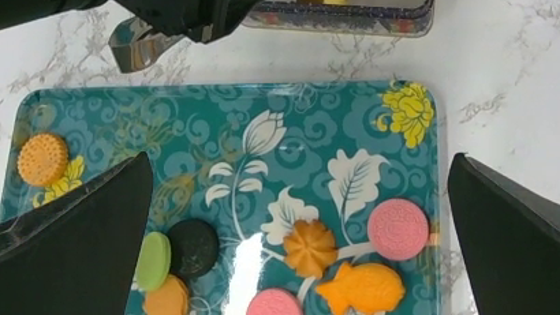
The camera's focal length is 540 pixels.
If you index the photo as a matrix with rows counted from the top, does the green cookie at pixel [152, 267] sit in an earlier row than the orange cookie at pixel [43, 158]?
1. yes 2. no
2.

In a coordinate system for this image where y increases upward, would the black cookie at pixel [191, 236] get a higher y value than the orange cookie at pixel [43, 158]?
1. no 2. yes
1.

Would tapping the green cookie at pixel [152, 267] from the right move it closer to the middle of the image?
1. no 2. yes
1.

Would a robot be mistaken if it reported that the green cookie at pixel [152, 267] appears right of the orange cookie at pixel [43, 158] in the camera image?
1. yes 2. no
2.

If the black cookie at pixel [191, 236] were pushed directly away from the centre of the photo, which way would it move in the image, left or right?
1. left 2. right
1.

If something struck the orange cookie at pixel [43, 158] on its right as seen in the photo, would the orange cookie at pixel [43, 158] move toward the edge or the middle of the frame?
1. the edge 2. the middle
1.

